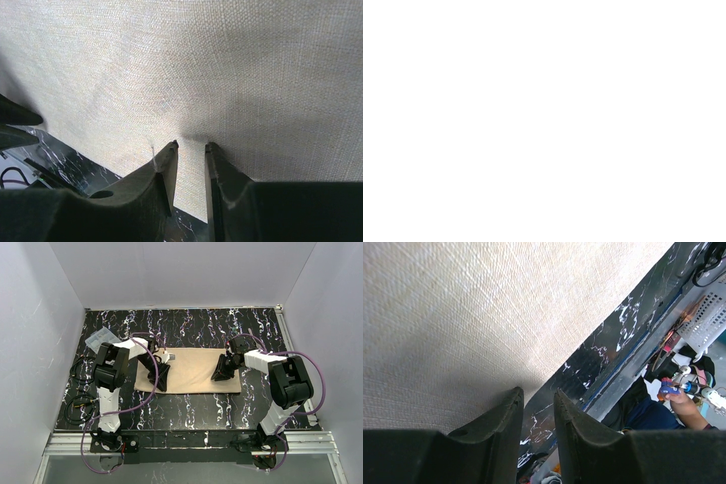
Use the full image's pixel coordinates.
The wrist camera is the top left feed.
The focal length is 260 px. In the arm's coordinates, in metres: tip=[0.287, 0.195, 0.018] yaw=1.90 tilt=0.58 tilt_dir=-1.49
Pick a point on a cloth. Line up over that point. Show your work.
Cloth: at (259, 56)
Spot straight below the gripper: (195, 140)
Gap right in the picture ≈ 0.031 m
Gap up in the picture ≈ 0.065 m
Picture right, in the arm's axes = (cos(yaw), sin(yaw)) = (cos(1.90), sin(1.90)) = (-0.323, 0.946)
Picture up, in the arm's axes = (-sin(yaw), cos(yaw)) = (-0.946, -0.323)
Move = gap right × picture right + gap up × picture up = 0.031 × (-0.323, 0.946) + 0.065 × (-0.946, -0.323) = (-0.072, 0.008) m
New position = tip + move = (0.287, 0.195) + (-0.072, 0.008) = (0.215, 0.203) m
Length of the move = √((-0.072)² + 0.008²) = 0.072 m
Lined up already (within 0.02 m)? 0.072 ≥ 0.02, so no
